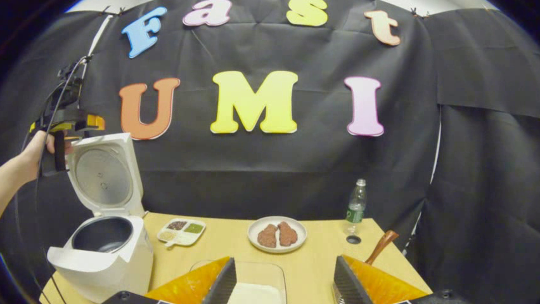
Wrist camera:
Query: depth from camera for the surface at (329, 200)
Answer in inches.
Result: 33.4 in
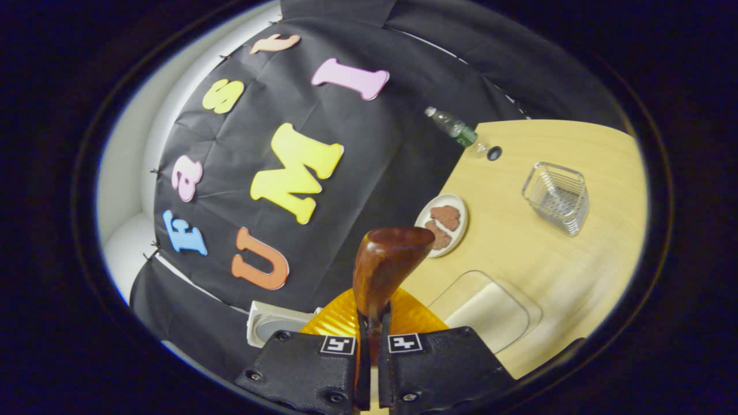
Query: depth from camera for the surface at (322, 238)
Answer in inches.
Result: 28.0 in
